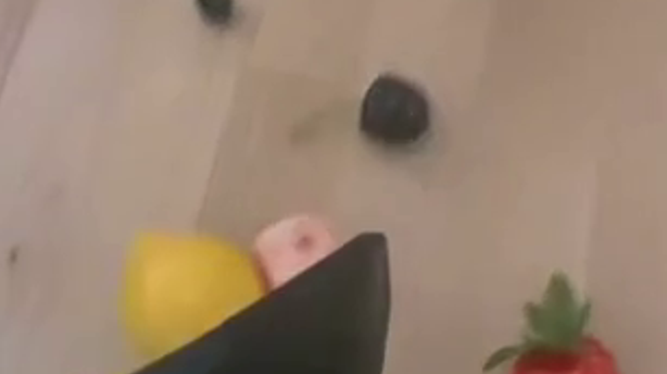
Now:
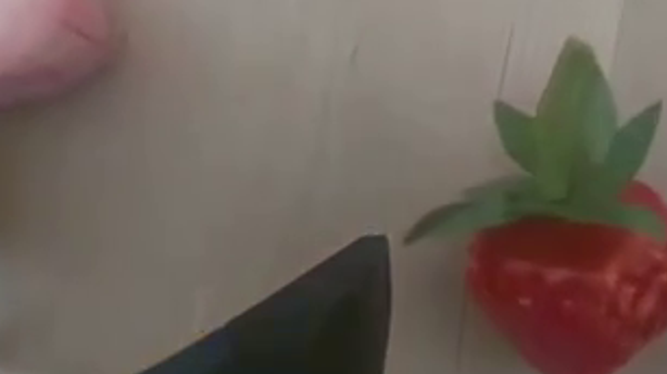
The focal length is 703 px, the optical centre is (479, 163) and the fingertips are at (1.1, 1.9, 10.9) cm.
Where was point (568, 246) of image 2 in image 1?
[556, 365]
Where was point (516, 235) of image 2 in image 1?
[533, 361]
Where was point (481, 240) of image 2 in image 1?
[517, 364]
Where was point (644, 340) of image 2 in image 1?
out of view
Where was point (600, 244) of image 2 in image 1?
[571, 363]
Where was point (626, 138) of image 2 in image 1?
[580, 315]
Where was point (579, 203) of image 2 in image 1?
[560, 345]
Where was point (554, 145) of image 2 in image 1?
[549, 320]
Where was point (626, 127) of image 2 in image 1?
[581, 310]
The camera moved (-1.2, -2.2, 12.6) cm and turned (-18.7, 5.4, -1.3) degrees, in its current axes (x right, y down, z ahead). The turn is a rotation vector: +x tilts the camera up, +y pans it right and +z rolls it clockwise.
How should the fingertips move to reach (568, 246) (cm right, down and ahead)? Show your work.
Same point in image 1: (556, 365)
Lens distortion: small
Without the rotation = (556, 365) rotated by (18.7, -5.4, 1.3) degrees = (485, 131)
Shift in y = 131 - 246 = -115 px
Pixels from centre = 131 - 163 = -32 px
Depth = (focal length * move down - pixels from centre * move ahead) / shift = (703 * (-2.2) - (-32) * 12.6) / (-115) = (-1546.6 - (-403.2)) / (-115) = -1143.4 / (-115) = 9.9 cm
Right of the camera = (x - centre x) * depth / focal length = (568 - 479) * 9.9 / 703 = 1.3 cm
Down from the camera = (y - centre y) * depth / focal length = (246 - 163) * 9.9 / 703 = 1.2 cm
From the fingertips = (right, down, depth) - fingertips = (1.3, 1.2, 9.9) - (1.1, 1.9, 10.9) = (0.2, -0.7, -1.0) cm
Would closing now pinch that exact spot? yes
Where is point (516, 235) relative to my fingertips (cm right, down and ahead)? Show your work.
Same point in image 1: (533, 361)
Lens distortion: small
Without the rotation = (533, 361) rotated by (18.7, -5.4, 1.3) degrees = (464, 127)
Shift in y = 127 - 235 = -108 px
Pixels from centre = 127 - 163 = -36 px
Depth = (focal length * move down - pixels from centre * move ahead) / shift = (703 * (-2.2) - (-36) * 12.6) / (-108) = (-1546.6 - (-453.6)) / (-108) = -1093 / (-108) = 10.1 cm
Right of the camera = (x - centre x) * depth / focal length = (516 - 479) * 10.1 / 703 = 0.5 cm
Down from the camera = (y - centre y) * depth / focal length = (235 - 163) * 10.1 / 703 = 1.0 cm
From the fingertips = (right, down, depth) - fingertips = (0.5, 1.0, 10.1) - (1.1, 1.9, 10.9) = (-0.6, -0.9, -0.8) cm
Would closing now pinch that exact spot? yes
